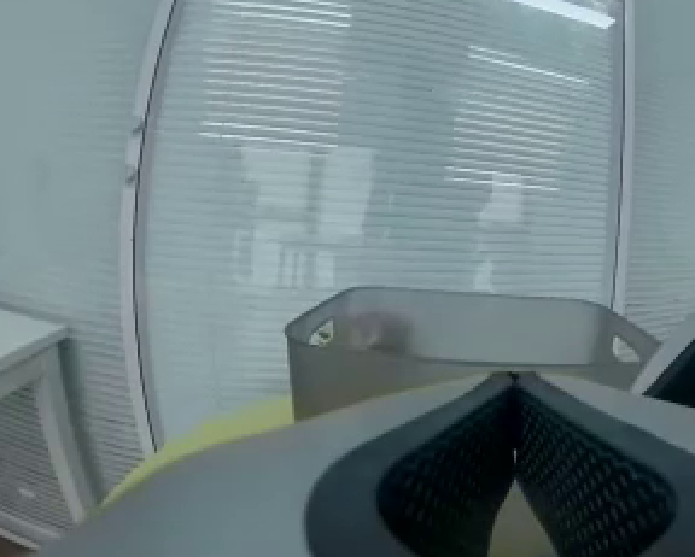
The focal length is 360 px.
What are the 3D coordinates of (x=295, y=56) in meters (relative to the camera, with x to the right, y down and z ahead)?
(-0.136, -0.437, 0.701)

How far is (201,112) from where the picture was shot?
0.738 meters

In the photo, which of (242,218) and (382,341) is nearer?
(382,341)

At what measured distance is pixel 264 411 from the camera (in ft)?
2.378

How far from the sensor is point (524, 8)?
2.040 ft

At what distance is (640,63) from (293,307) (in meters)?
1.032

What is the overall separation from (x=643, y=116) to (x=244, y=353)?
3.589 ft

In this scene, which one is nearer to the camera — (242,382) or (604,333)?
(604,333)

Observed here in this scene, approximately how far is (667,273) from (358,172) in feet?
2.739

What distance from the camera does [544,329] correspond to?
484 mm

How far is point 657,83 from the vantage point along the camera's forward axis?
0.608m

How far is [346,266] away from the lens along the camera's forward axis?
0.780m

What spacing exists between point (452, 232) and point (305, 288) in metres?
0.323

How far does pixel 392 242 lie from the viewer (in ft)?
2.500

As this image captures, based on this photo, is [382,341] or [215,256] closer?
[382,341]

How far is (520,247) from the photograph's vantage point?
74.0 cm

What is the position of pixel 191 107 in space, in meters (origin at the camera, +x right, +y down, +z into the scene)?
(-0.338, -0.324, 0.736)

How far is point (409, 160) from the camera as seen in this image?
72.5 cm

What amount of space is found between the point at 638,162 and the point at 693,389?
79.8 centimetres

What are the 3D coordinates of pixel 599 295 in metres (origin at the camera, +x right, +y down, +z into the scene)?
(0.590, 0.067, 0.745)

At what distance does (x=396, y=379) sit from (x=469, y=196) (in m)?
0.537
